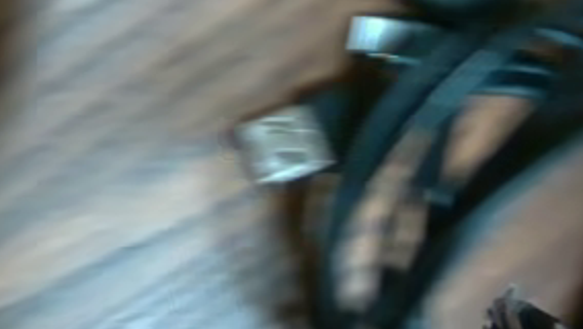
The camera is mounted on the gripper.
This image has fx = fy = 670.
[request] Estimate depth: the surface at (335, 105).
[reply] Roughly 129 mm
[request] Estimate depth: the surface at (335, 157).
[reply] Roughly 128 mm
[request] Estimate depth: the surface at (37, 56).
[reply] Roughly 103 mm
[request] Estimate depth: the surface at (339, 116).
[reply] Roughly 129 mm
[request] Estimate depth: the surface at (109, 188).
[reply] Roughly 117 mm
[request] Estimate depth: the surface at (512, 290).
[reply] Roughly 178 mm
